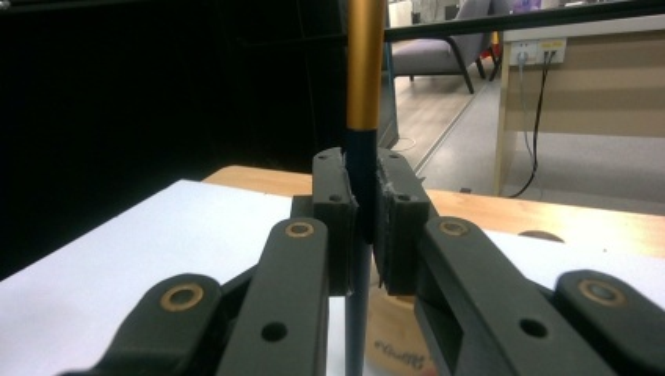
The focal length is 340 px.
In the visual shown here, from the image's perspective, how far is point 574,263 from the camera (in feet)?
0.97

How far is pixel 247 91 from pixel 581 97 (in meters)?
1.28

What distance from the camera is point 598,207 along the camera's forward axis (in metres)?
1.43

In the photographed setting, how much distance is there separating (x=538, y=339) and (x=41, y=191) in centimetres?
125.2

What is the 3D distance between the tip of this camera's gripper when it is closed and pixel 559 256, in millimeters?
282

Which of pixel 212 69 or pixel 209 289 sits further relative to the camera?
pixel 212 69

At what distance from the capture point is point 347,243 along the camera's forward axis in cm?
8.7

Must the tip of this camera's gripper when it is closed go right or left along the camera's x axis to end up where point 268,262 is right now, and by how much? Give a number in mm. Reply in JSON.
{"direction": "left", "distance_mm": 21}

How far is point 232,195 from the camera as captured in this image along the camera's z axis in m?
0.52

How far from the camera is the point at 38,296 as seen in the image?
37.9 centimetres

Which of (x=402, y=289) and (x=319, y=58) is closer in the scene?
(x=402, y=289)

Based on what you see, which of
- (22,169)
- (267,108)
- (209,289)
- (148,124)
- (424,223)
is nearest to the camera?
(209,289)

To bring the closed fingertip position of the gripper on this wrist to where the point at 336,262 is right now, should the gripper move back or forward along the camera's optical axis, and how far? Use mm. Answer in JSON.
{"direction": "back", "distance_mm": 24}

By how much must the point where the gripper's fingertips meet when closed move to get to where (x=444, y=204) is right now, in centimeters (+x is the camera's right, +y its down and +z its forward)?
(13.8, 1.2, 32.9)

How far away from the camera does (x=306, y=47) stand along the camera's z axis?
1.21 m

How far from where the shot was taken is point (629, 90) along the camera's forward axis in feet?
3.72

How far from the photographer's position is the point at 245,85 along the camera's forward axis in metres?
1.42

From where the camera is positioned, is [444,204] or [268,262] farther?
[444,204]

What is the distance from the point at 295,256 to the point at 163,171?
1381mm

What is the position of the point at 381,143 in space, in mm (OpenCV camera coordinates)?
(296, -267, 1993)

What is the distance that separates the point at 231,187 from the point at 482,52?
3.66m

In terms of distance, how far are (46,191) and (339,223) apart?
121.0 centimetres

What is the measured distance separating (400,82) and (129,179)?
3340mm

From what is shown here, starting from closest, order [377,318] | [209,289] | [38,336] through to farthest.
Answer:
1. [209,289]
2. [377,318]
3. [38,336]

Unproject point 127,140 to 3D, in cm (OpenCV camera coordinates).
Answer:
(-69.5, -16.7, 115.6)

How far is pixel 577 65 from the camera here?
1.17 meters

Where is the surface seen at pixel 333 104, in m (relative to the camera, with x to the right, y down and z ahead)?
(0.008, -0.365, 1.464)
